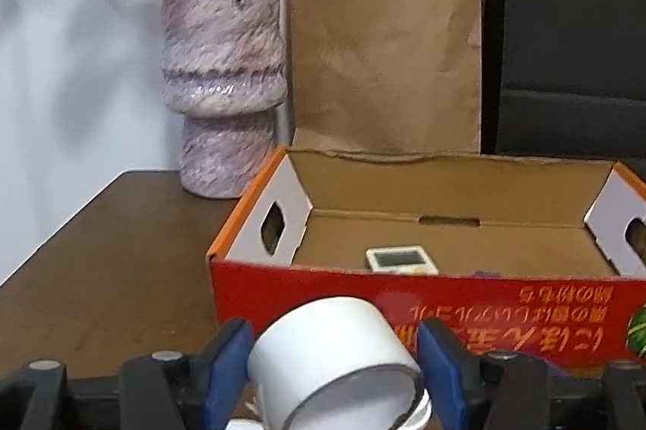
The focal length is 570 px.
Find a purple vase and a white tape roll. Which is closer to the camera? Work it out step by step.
Purple vase: at (224, 47), depth ≈ 52.2 cm
White tape roll: at (333, 374), depth ≈ 12.7 cm
Depths: 12.7 < 52.2
Closer: white tape roll
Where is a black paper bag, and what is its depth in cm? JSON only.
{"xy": [610, 47], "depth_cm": 50.6}
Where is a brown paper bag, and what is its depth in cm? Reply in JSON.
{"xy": [384, 23], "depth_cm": 56.5}
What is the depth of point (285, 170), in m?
0.505
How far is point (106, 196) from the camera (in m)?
0.596
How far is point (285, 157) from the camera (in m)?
0.519
